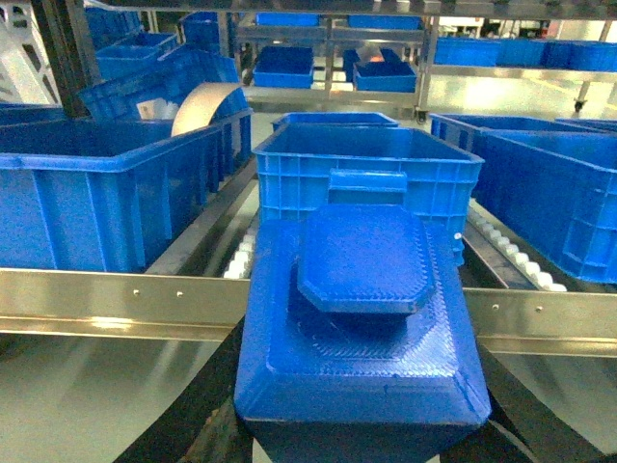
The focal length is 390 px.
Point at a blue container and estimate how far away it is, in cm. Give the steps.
Location: (359, 370)
Edge pixels: (243, 333), (472, 333)
Size in the image = 472 - 243 = 229 px
Real size ≈ 4.0 cm
Depth = focal length · real size / size in the image = 390 · 4.0 / 229 = 6.8 cm
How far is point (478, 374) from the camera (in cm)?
6.4
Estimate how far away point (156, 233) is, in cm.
58.2
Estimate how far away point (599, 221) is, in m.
0.528
